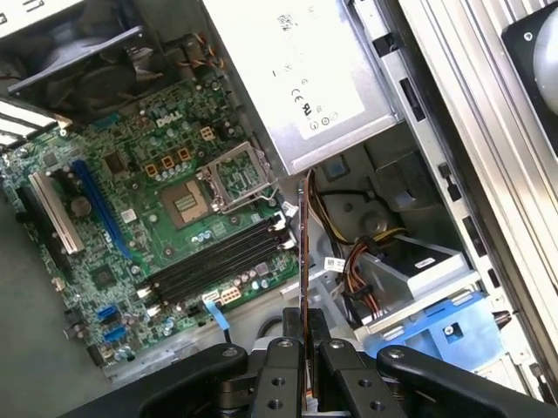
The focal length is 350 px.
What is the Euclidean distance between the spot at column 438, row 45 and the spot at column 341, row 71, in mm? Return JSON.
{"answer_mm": 230}
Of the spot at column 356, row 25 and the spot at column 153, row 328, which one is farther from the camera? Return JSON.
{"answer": "spot at column 153, row 328"}
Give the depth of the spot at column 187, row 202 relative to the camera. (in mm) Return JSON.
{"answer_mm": 352}
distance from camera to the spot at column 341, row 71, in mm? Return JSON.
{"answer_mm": 213}
